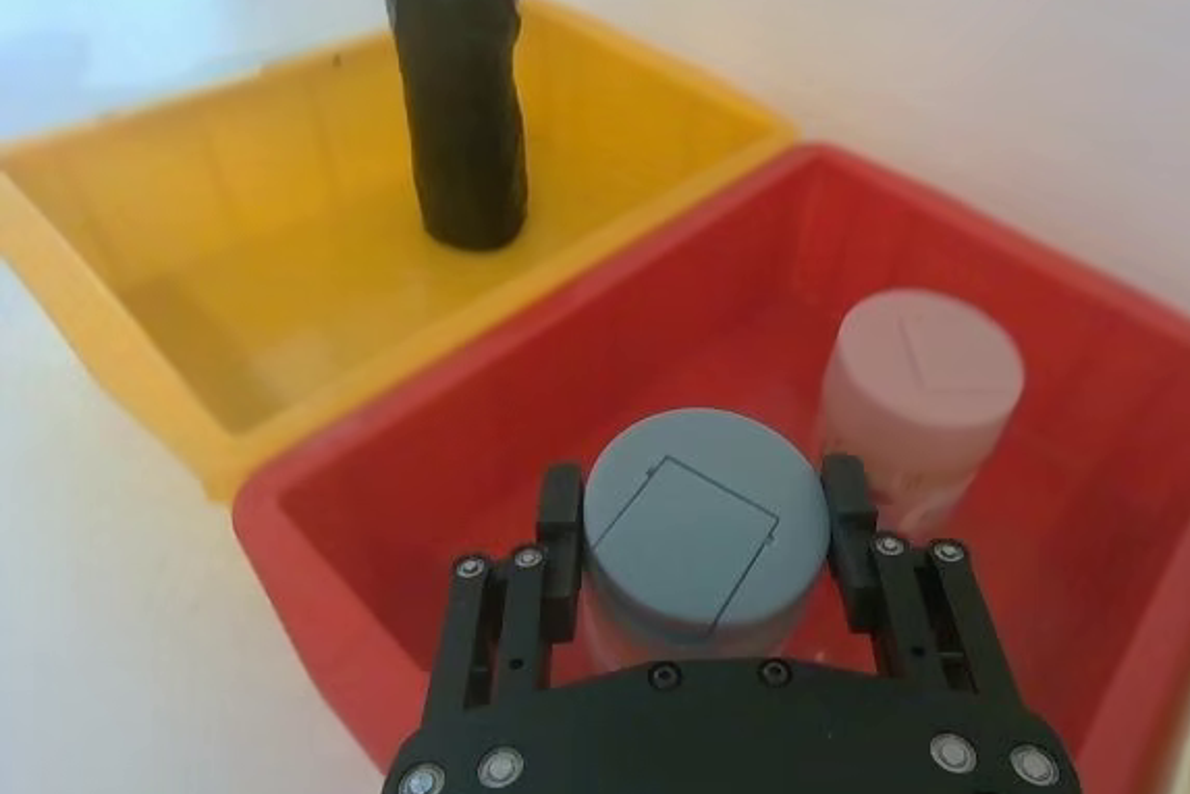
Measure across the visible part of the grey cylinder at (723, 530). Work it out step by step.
Physical span: about 4.8 cm
Edge pixels: (584, 530), (827, 530)
Span in pixels = 827 - 584 = 243 px
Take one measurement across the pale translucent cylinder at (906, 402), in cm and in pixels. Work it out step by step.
Physical span: about 4.7 cm
Edge pixels: (832, 357), (988, 452)
Span in pixels = sqrt((988 - 832)^2 + (452 - 357)^2) = 183 px
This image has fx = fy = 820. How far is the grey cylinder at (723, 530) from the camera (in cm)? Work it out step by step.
Distance = focal length * physical span / span in pixels = 820 * 4.8 / 243 = 16.2 cm
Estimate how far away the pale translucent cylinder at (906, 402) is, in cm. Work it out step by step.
Distance = focal length * physical span / span in pixels = 820 * 4.7 / 183 = 21.1 cm
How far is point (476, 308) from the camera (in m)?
0.239
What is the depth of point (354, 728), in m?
0.156
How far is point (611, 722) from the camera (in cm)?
10.5
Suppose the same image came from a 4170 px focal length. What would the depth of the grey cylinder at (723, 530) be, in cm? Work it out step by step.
Distance = focal length * physical span / span in pixels = 4170 * 4.8 / 243 = 82.4 cm
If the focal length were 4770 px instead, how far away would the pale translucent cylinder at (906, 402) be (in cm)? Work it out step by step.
Distance = focal length * physical span / span in pixels = 4770 * 4.7 / 183 = 122.5 cm
